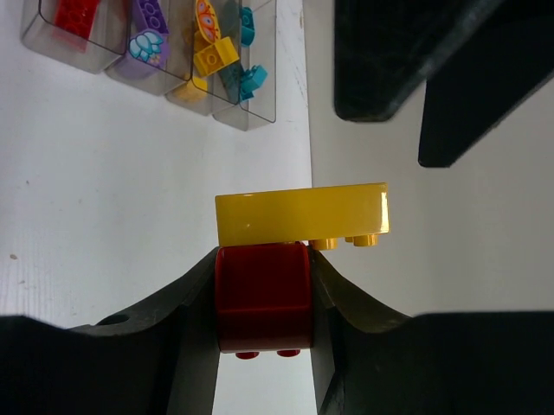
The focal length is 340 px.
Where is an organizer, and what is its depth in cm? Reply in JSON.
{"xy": [61, 30], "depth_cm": 30.7}
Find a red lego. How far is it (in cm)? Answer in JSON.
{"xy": [262, 280], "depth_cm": 11.8}
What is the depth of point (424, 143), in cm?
15.2
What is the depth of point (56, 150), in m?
0.342
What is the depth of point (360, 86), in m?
0.073
